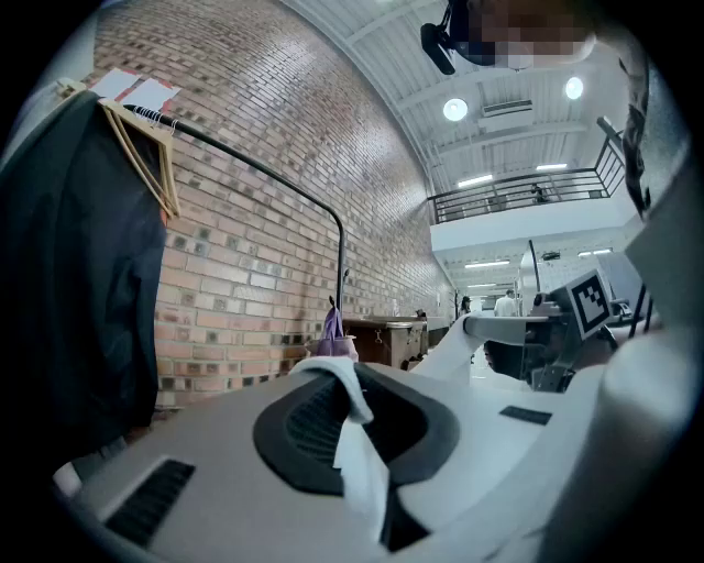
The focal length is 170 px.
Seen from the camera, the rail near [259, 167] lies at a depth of forty-seven centimetres.
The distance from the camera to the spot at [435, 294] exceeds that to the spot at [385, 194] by one hundred sixty-six centimetres.
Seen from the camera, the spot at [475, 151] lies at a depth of three hundred fifty-two centimetres.
